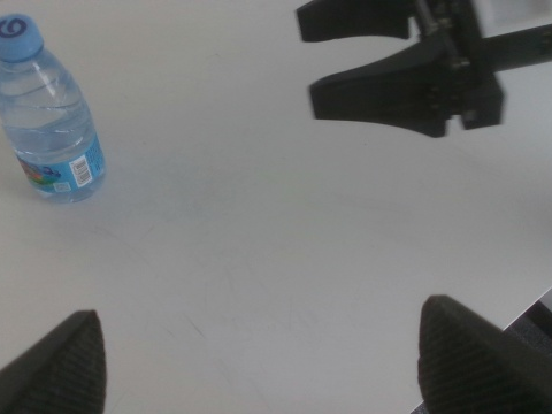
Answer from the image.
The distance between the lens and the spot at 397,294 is 41 centimetres.
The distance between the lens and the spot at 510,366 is 9 centimetres.
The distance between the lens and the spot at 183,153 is 48 centimetres.
